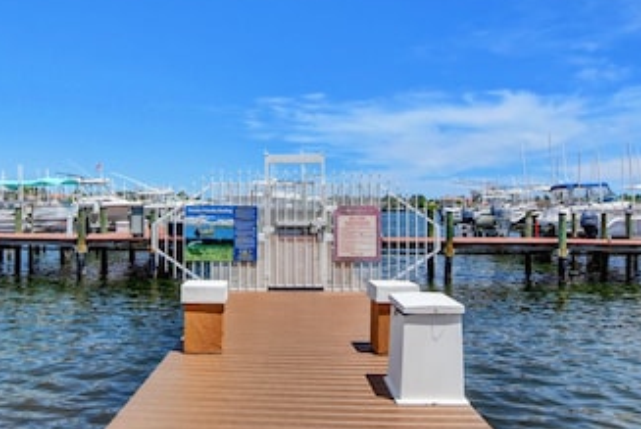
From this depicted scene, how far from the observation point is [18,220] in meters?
31.2

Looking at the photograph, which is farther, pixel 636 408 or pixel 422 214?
pixel 422 214

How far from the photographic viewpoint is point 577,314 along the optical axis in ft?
65.7

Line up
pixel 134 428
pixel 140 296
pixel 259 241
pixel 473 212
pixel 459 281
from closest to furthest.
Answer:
1. pixel 134 428
2. pixel 259 241
3. pixel 140 296
4. pixel 459 281
5. pixel 473 212

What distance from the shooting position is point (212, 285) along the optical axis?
8894 millimetres

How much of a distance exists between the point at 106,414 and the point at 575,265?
33.0 meters

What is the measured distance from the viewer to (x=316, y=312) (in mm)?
12740

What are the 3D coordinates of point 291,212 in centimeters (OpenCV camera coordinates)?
(-66, -4, 1560)

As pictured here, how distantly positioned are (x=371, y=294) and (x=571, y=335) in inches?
342

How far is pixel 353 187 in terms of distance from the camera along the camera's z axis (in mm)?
15358

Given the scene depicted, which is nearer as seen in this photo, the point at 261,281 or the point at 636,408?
the point at 636,408

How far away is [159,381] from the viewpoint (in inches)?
298

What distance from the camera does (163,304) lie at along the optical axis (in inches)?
788

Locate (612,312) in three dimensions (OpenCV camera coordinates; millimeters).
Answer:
(8088, 2734, 20689)

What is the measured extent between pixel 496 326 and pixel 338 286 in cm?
444

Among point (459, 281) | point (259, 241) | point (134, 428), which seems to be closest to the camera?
point (134, 428)

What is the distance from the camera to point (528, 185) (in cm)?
6595

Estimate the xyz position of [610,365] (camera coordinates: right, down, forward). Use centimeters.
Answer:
(512, 268, 1321)

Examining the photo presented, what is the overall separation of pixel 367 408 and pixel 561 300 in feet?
59.1

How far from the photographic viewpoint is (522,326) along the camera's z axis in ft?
58.1

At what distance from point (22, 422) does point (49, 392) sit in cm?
143

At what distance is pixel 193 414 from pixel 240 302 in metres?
7.24

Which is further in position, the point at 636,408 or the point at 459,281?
the point at 459,281
